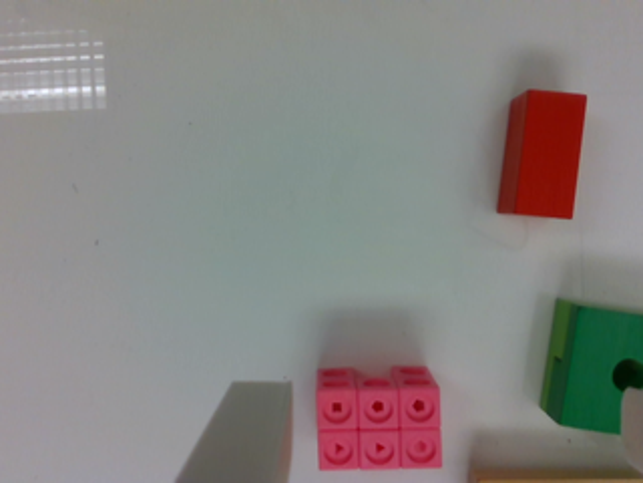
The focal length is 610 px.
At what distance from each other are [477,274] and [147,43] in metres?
0.20

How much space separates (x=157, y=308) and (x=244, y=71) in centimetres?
12.9

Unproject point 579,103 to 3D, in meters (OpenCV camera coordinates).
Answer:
(0.118, -0.063, 0.285)

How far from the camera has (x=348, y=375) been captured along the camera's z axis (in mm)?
307

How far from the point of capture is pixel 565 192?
0.29 meters

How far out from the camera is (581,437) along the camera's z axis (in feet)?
1.05

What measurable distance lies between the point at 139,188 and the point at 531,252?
20.2 cm

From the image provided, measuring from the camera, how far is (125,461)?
0.32 meters

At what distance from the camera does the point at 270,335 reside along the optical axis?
31.9 cm

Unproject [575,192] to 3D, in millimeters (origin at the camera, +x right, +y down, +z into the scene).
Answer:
(117, -22, 288)

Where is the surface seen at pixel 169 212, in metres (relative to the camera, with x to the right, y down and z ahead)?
(-0.078, -0.014, 0.315)

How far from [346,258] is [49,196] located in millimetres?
154

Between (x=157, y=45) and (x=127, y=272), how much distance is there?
0.380 feet

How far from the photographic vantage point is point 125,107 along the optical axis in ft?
1.03

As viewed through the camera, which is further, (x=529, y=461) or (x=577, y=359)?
(x=529, y=461)

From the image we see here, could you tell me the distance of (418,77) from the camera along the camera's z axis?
0.31m

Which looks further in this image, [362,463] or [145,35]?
[145,35]

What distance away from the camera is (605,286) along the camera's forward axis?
0.32m

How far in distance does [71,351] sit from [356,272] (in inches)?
5.98

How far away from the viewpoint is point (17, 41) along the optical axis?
1.021ft
